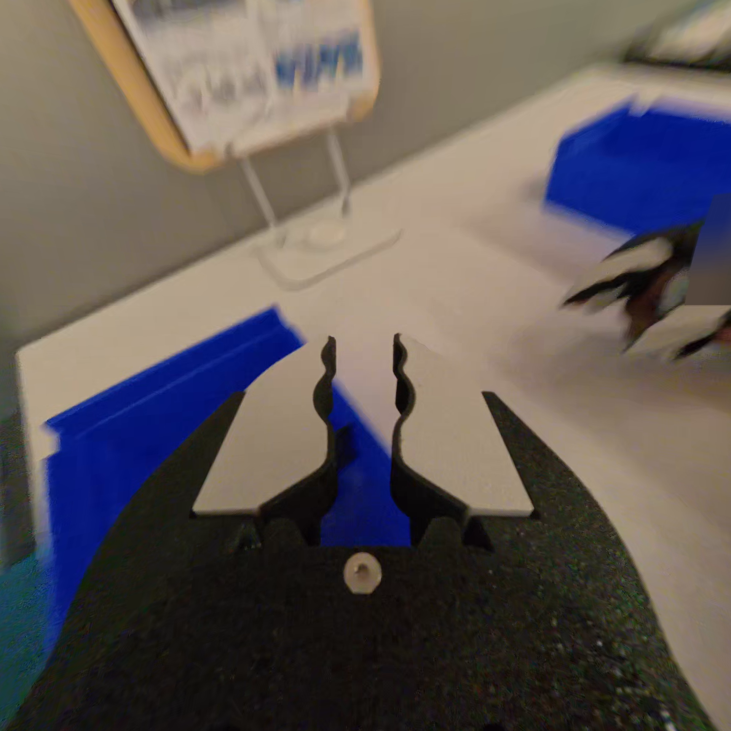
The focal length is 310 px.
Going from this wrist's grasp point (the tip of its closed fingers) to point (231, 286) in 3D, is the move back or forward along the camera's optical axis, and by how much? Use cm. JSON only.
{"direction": "forward", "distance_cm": 33.5}

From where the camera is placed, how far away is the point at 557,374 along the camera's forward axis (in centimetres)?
34.1

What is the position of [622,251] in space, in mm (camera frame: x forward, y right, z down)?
(270, 226, -100)

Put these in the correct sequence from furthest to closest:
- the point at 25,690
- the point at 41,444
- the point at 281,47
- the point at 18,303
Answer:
the point at 18,303, the point at 281,47, the point at 41,444, the point at 25,690

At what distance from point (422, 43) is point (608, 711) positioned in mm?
805

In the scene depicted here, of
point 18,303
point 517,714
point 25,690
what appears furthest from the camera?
point 18,303

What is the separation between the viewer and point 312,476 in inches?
2.73

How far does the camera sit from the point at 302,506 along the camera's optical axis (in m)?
0.068

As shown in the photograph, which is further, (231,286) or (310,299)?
(231,286)

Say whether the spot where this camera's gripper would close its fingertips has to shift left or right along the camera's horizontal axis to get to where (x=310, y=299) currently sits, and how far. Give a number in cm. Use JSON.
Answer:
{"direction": "left", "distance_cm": 8.1}

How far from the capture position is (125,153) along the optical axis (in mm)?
401

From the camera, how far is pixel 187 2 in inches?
12.61

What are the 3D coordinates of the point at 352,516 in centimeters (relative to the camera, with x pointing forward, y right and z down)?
(27.8, -1.2, 13.6)

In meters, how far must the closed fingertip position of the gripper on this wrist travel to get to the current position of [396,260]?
0.373

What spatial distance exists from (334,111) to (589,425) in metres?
0.515

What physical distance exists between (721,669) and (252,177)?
67.2cm

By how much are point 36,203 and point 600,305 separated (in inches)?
25.90

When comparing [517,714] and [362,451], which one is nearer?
[517,714]

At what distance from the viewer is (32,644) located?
0.886ft

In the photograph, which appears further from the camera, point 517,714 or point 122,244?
point 122,244

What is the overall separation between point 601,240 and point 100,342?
2.452ft

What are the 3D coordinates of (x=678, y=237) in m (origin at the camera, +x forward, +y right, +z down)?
(0.257, 0.262, -0.107)

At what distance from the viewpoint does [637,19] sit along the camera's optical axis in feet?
2.903

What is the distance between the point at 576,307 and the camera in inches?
15.46

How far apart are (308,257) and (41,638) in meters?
0.509

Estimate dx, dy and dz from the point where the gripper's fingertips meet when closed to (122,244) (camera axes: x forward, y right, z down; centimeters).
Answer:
(31.4, -36.2, -17.1)

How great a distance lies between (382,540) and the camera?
26.5 cm
